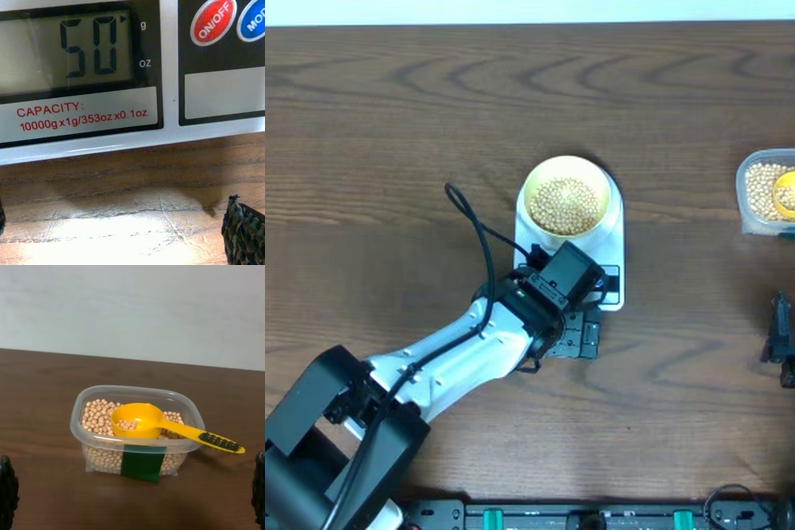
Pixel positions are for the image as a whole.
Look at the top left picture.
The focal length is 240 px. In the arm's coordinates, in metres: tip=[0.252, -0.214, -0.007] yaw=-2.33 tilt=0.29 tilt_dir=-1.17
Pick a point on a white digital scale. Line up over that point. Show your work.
White digital scale: pixel (61, 140)
Spot straight below the gripper: (109, 208)
Offset right in the picture ≈ -0.018 m
Offset up in the picture ≈ 0.034 m
Picture right, in the arm's axes = (cos(yaw), sin(yaw)) = (cos(-2.33), sin(-2.33)) = (-0.688, -0.725)
Picture up, in the arm's axes = (-sin(yaw), cos(yaw)) = (0.725, -0.688)
Move = offset right × picture right + offset up × picture up = -0.018 × (-0.688, -0.725) + 0.034 × (0.725, -0.688) = (0.037, -0.010) m
Goal = tip + move = (0.252, -0.214) + (0.037, -0.010) = (0.289, -0.224) m
Distance to move = √(0.037² + (-0.010)²) = 0.038 m
Lined up already (within 0.02 m)? 0.038 ≥ 0.02, so no
